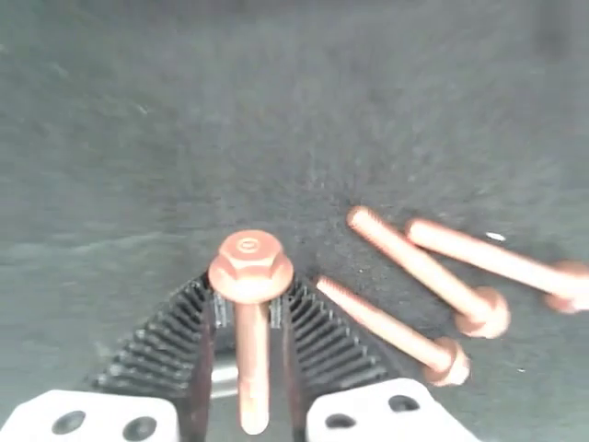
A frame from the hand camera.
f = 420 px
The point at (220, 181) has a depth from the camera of 142 millimetres.
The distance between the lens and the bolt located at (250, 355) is 123 millimetres.
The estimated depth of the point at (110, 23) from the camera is 118 millimetres.
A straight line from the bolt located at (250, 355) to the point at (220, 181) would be 57 millimetres long.
